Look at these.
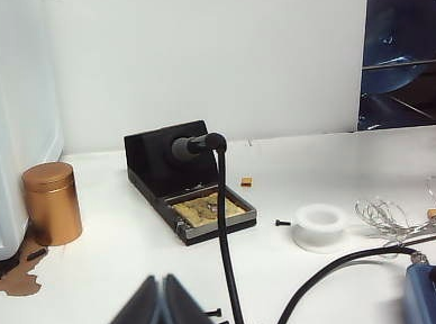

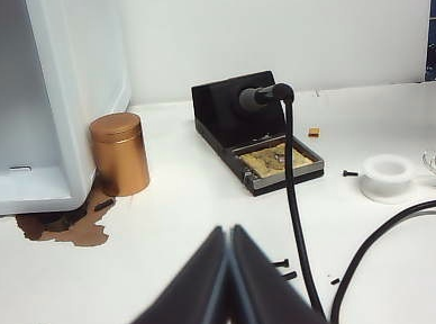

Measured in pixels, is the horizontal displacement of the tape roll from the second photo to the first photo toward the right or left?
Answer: left
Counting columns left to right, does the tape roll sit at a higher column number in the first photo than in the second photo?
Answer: no
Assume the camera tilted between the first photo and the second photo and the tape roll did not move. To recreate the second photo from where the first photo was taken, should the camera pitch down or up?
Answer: down
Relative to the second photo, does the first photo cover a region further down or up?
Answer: up
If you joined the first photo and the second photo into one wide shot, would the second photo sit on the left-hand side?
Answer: yes
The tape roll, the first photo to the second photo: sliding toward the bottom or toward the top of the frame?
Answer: toward the top
